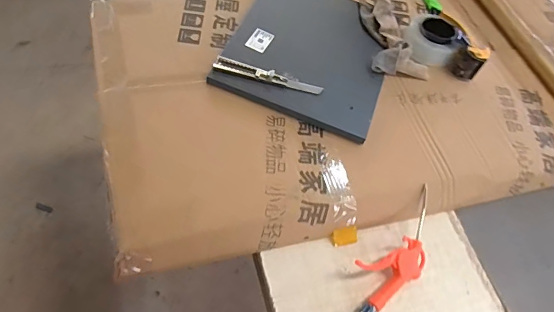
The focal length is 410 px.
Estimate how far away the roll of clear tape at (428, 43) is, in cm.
90.9
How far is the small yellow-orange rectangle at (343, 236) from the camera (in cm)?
73.0
